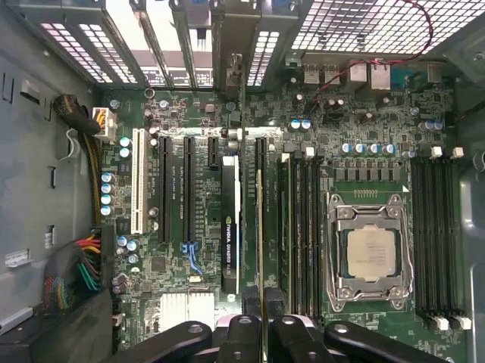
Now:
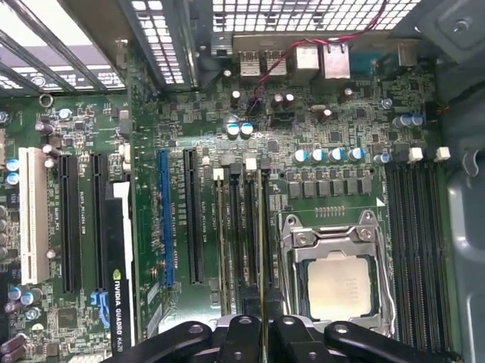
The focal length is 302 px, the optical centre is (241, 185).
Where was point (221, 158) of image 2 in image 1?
[285, 146]
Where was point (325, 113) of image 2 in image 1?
[367, 115]
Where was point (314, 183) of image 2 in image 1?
[355, 170]
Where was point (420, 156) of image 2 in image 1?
[440, 154]
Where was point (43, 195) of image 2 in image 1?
[146, 166]
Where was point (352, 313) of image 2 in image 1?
[380, 273]
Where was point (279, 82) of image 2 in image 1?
[331, 89]
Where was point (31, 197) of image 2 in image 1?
[140, 167]
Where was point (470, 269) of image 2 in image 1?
[474, 245]
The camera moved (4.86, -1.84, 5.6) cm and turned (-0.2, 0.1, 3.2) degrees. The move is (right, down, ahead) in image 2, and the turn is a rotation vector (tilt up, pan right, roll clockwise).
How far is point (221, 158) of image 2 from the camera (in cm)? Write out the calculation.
In image 1: (285, 146)
Lens distortion: small
With the camera's turn undone = (285, 146) rotated by (0.2, -0.1, -3.2) degrees = (282, 143)
Disparity in x = 282 - 221 = 61 px
Pixels from centre = 282 - 241 = 41 px
Depth = (focal length * move right - pixels from centre * move ahead) / disparity = (302 * 4.86 - 41 * 5.6) / 61 = (1467.72 - 229.6) / 61 = 1238.12 / 61 = 20.3 cm
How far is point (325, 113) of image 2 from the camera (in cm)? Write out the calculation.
In image 1: (367, 115)
Lens distortion: small
With the camera's turn undone = (367, 115) rotated by (0.2, -0.1, -3.2) degrees = (362, 107)
Disparity in x = 362 - 325 = 37 px
Pixels from centre = 362 - 241 = 121 px
Depth = (focal length * move right - pixels from centre * move ahead) / disparity = (302 * 4.86 - 121 * 5.6) / 37 = (1467.72 - 677.6) / 37 = 790.12 / 37 = 21.4 cm
